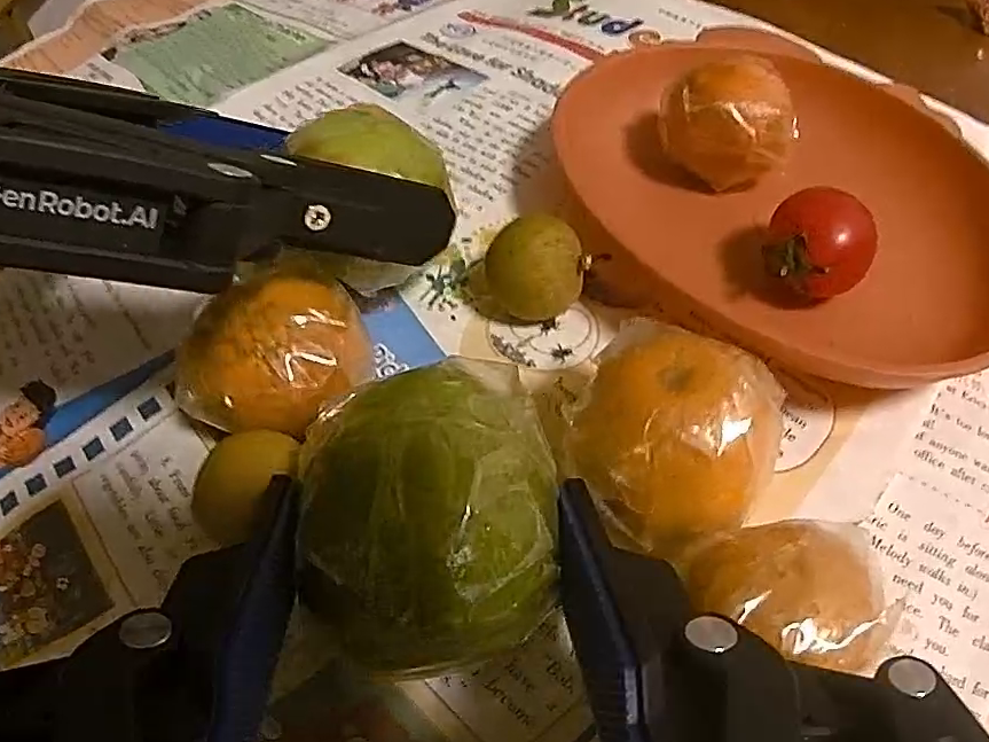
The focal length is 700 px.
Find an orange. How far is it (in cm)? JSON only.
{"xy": [277, 346], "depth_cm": 14.4}
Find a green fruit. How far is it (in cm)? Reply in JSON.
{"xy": [431, 476], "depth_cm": 10.2}
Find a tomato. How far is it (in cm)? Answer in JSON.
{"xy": [819, 237], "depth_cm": 15.2}
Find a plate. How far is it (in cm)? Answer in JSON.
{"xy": [965, 268], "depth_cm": 16.0}
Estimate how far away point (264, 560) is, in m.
0.095
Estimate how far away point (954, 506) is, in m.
0.124
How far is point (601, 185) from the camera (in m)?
0.198
